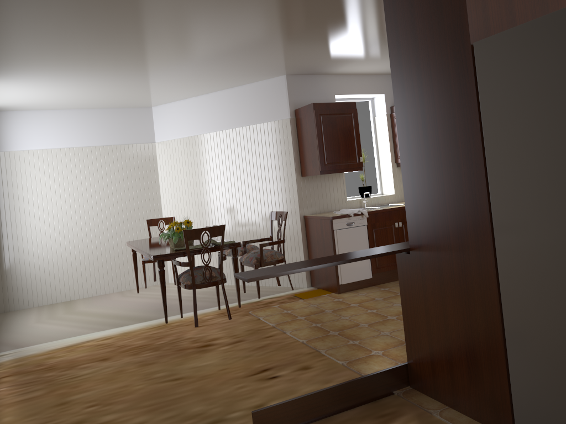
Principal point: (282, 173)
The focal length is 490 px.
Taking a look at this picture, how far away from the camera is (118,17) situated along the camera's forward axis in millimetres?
3291

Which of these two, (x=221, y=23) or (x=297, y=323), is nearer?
(x=221, y=23)

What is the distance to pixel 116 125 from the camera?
660 cm

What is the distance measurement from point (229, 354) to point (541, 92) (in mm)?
2783

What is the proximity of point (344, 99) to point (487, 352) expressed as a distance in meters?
4.37

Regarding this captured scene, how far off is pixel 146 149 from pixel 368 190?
10.1ft

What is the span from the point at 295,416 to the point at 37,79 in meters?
3.93

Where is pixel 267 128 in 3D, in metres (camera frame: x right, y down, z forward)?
(-0.19, -0.53, 5.77)

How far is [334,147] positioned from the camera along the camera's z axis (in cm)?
530

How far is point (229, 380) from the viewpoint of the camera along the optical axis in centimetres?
314

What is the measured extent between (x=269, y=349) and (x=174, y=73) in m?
2.89

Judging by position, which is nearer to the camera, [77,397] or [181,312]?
[77,397]

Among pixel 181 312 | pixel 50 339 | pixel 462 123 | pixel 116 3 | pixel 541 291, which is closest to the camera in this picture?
pixel 541 291

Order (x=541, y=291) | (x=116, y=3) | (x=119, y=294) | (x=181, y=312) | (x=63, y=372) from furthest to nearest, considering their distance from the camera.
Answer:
(x=119, y=294) > (x=181, y=312) > (x=63, y=372) > (x=116, y=3) > (x=541, y=291)

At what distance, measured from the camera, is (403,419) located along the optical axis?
2422 millimetres

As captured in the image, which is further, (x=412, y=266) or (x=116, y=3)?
(x=116, y=3)

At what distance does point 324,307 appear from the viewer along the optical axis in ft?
15.1

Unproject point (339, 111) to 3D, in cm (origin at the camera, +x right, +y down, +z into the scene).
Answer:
(62, -68, 536)

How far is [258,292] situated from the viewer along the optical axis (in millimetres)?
4412

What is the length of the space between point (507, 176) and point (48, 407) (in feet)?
9.64

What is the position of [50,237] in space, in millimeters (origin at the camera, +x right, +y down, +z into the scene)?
(-2933, 811, 6165)

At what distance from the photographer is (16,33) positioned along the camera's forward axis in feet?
11.1

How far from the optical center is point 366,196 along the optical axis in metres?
6.07
